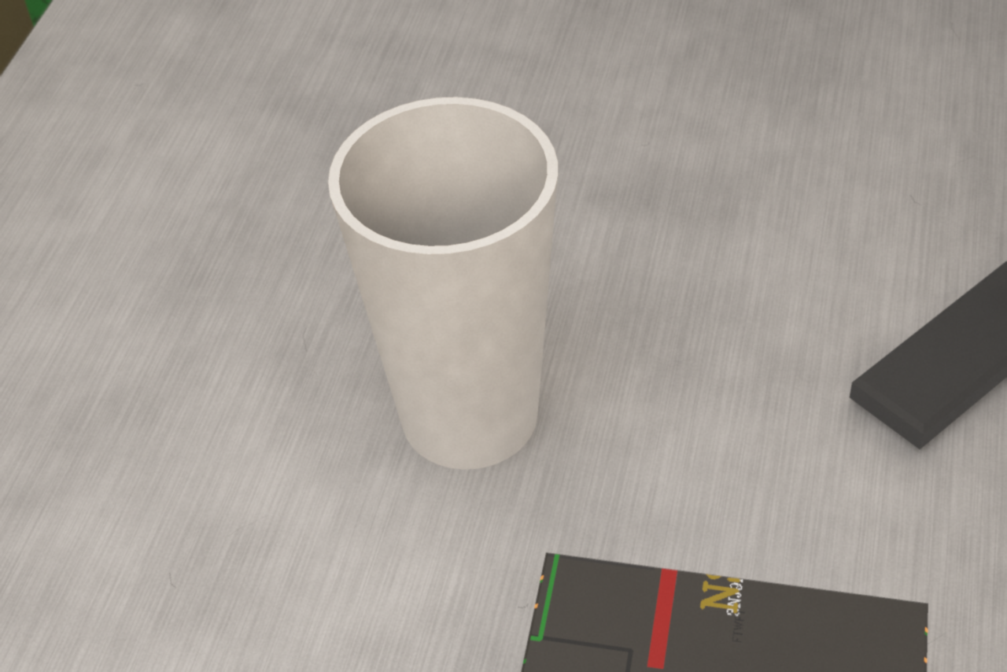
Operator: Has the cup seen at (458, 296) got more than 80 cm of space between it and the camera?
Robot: Nope.
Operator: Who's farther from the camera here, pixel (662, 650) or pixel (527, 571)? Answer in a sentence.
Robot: Pixel (527, 571) is more distant.
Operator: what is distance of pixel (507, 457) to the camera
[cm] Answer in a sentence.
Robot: The depth is 52.1 cm.
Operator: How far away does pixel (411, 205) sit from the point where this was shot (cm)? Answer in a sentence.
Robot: I'd estimate 49.4 cm.
